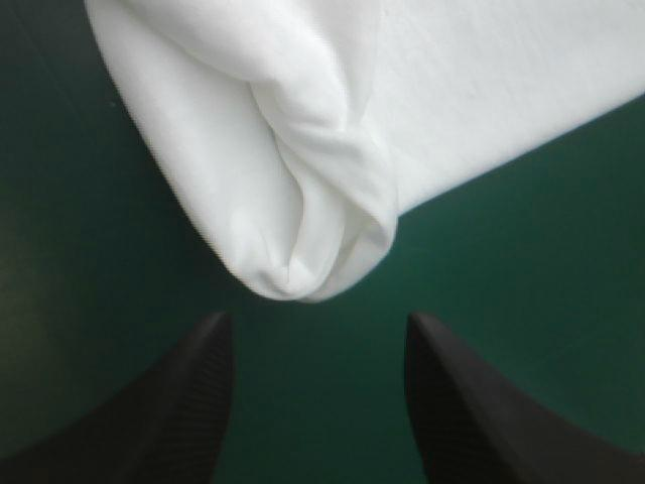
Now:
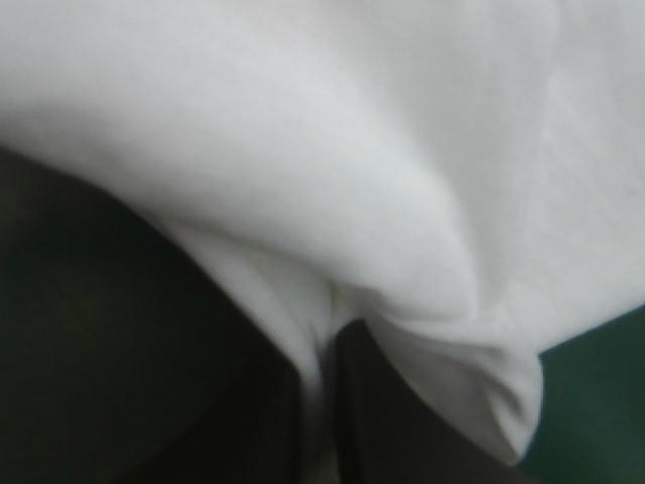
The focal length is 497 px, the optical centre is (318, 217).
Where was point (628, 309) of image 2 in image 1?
[478, 178]
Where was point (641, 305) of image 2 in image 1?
[486, 176]
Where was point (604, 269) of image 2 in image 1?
[460, 150]
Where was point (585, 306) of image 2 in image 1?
[450, 174]
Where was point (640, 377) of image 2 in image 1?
[492, 233]
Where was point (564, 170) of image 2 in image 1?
[431, 81]
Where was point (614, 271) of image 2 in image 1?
[466, 152]
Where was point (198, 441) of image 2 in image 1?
on the gripper
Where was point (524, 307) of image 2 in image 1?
[412, 171]
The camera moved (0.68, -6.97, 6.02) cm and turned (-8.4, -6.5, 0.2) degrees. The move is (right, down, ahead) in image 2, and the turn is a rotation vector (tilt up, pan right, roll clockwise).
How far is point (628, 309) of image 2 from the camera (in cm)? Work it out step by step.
Same point in image 1: (478, 178)
Lens distortion: small
Corrected for the turn = (478, 178) rotated by (8.4, 6.5, -0.2) degrees = (547, 99)
Shift in y = 99 − 309 = -210 px
Pixels from centre = 99 − 217 = -118 px
Depth = (focal length × move down − pixels from centre × move ahead) / shift = (497 × (-6.97) − (-118) × 6.02) / (-210) = (-3464.09 − (-710.36)) / (-210) = -2753.73 / (-210) = 13.1 cm
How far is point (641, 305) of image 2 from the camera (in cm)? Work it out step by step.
Same point in image 1: (486, 176)
Lens distortion: small
Corrected for the turn = (486, 176) rotated by (8.4, 6.5, -0.2) degrees = (556, 97)
Shift in y = 97 − 305 = -208 px
Pixels from centre = 97 − 217 = -120 px
Depth = (focal length × move down − pixels from centre × move ahead) / shift = (497 × (-6.97) − (-120) × 6.02) / (-208) = (-3464.09 − (-722.4)) / (-208) = -2741.69 / (-208) = 13.2 cm
